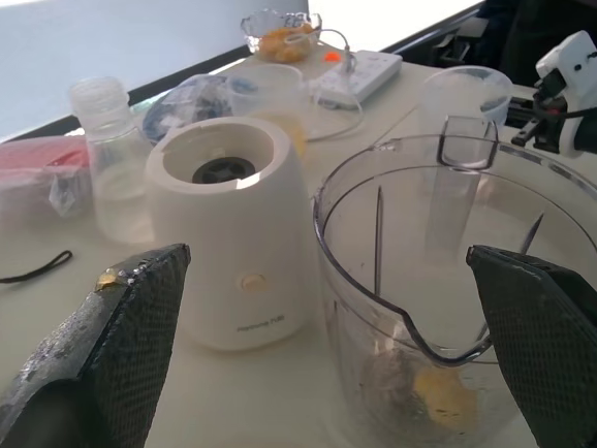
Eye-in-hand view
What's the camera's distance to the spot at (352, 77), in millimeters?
642 millimeters
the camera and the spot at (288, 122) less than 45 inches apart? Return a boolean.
true
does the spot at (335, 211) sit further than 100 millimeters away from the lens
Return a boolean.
true
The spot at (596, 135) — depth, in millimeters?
348 millimeters
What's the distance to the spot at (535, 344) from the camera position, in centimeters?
7.5 centimeters
